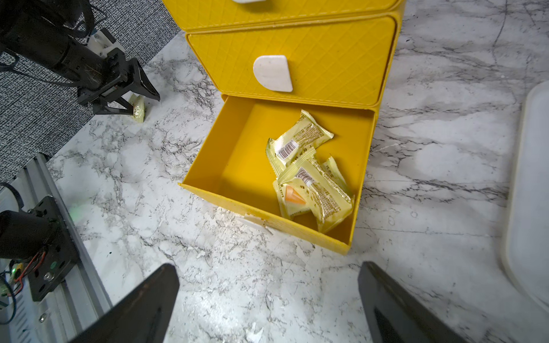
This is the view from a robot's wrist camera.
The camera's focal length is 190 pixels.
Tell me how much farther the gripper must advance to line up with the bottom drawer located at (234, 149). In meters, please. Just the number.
0.217
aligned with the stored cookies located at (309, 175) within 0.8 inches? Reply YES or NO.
NO
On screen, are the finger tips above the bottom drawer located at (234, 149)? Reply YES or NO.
NO
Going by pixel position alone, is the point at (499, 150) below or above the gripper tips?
above
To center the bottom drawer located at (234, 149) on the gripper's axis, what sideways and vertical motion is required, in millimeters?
left: 53, then down: 24
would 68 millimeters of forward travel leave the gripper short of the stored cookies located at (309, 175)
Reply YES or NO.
YES
